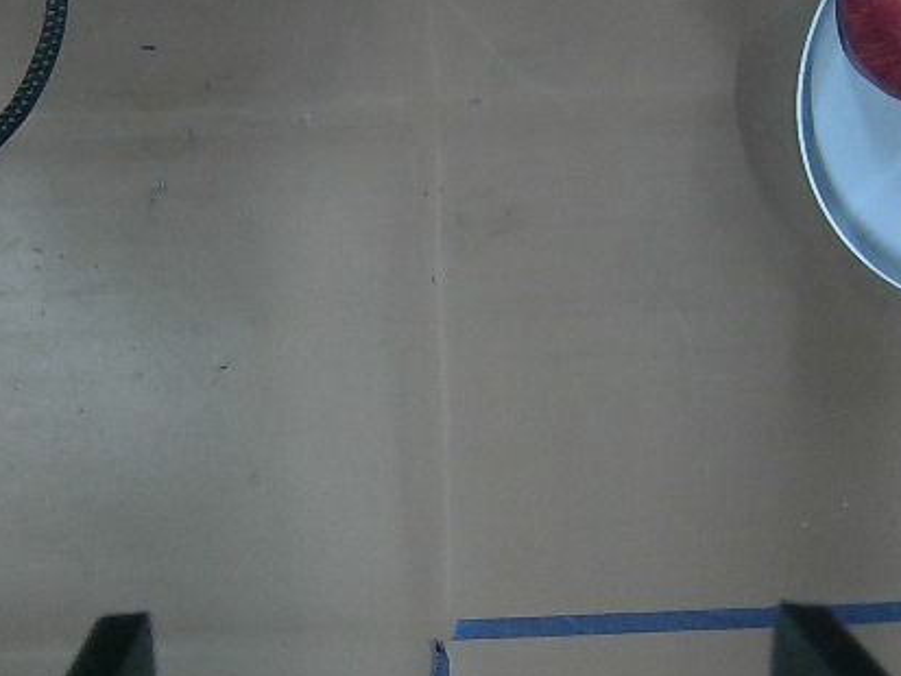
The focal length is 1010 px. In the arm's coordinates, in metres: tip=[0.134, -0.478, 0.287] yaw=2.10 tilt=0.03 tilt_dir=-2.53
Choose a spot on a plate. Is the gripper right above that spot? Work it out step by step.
Plate: at (869, 142)
Going straight down, the gripper lands at: (412, 344)
Offset right in the picture ≈ 0.193 m
Offset up in the picture ≈ 0.083 m
Picture right, in the arm's axes = (cos(yaw), sin(yaw)) = (cos(2.10), sin(2.10)) = (-0.505, 0.863)
Picture up, in the arm's axes = (-sin(yaw), cos(yaw)) = (-0.863, -0.505)
Move = offset right × picture right + offset up × picture up = 0.193 × (-0.505, 0.863) + 0.083 × (-0.863, -0.505) = (-0.169, 0.125) m
Goal = tip + move = (0.134, -0.478) + (-0.169, 0.125) = (-0.035, -0.353) m
Length of the move = √((-0.169)² + 0.125²) = 0.210 m
Lined up (within 0.02 m)? 0.210 ≥ 0.02, so no
